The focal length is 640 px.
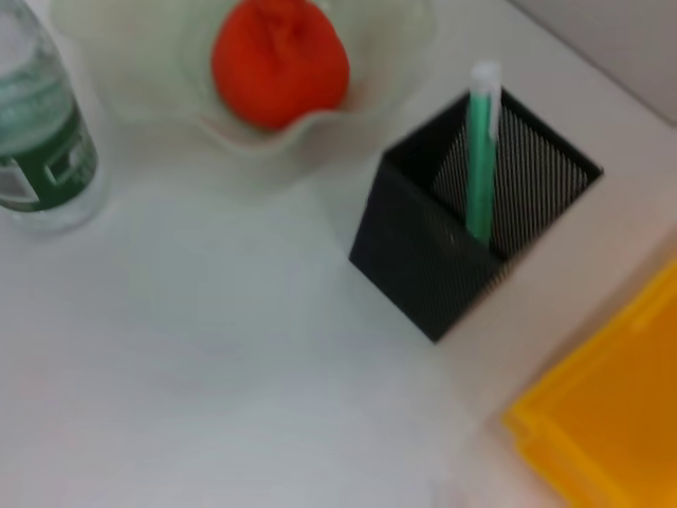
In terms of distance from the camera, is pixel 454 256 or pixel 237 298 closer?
pixel 454 256

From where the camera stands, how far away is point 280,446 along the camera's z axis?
0.321 metres

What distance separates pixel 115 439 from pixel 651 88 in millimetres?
401

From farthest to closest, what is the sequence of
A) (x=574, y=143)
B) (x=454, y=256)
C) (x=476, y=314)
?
(x=574, y=143) > (x=476, y=314) > (x=454, y=256)

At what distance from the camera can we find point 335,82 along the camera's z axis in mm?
375

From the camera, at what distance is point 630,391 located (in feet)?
1.158

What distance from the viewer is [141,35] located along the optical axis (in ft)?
1.329

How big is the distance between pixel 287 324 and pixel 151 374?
0.074m

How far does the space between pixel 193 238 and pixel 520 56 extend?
26.3cm

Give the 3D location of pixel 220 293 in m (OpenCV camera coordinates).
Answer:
(-0.069, 0.021, 0.352)

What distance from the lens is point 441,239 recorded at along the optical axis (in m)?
0.280

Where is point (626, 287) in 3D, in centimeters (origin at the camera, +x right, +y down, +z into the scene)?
(16.6, 1.9, 38.3)

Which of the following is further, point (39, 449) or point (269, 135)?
point (269, 135)

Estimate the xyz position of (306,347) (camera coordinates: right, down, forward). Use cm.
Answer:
(-2.1, 5.0, 34.4)

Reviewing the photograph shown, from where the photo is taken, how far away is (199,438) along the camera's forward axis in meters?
0.318

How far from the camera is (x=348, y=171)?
0.395m

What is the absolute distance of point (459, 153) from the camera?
13.39 inches

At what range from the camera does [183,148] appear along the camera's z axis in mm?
389

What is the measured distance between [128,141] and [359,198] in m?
0.142

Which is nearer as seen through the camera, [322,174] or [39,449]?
[39,449]

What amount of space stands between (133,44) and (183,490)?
0.265m

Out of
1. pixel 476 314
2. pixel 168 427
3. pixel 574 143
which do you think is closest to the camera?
pixel 168 427

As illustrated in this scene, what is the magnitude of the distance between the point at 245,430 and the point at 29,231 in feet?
0.534
